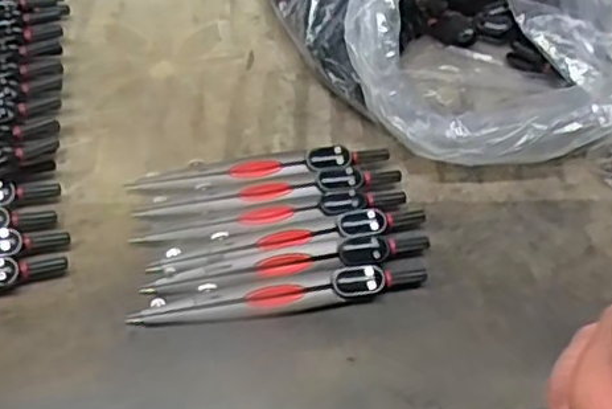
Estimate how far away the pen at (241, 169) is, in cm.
37.6
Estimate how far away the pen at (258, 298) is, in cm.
32.8
